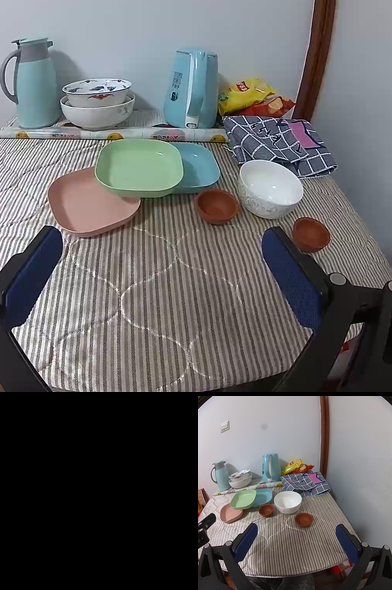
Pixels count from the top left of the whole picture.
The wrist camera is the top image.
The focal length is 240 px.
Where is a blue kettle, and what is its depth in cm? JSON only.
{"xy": [192, 88], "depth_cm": 50.8}
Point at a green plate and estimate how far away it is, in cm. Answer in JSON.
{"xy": [139, 166], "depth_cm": 43.2}
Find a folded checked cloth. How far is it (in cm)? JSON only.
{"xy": [277, 138], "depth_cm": 54.1}
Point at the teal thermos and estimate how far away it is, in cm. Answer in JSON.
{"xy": [33, 84], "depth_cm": 52.4}
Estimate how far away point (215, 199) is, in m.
0.400
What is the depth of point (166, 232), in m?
0.357
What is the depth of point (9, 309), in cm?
5.6
